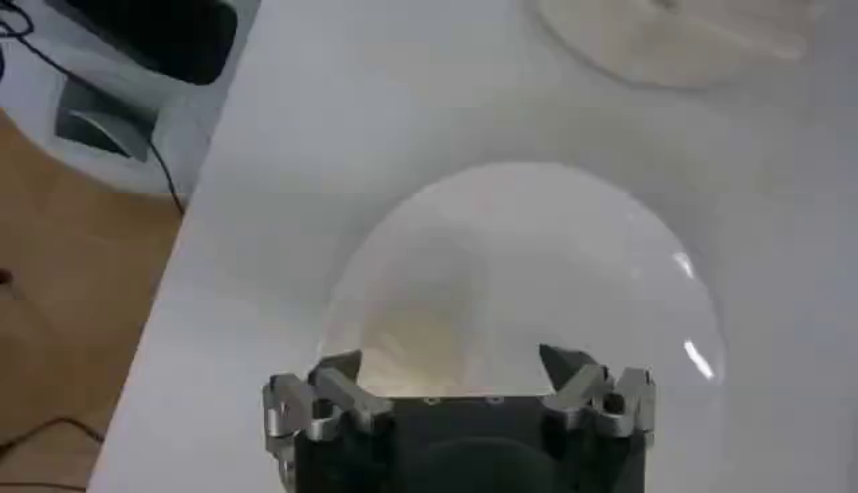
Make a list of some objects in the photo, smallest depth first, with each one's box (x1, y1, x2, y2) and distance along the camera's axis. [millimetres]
beige round object: [536, 0, 814, 87], 312 mm
white plate: [322, 163, 724, 493], 336 mm
black device: [47, 0, 237, 84], 759 mm

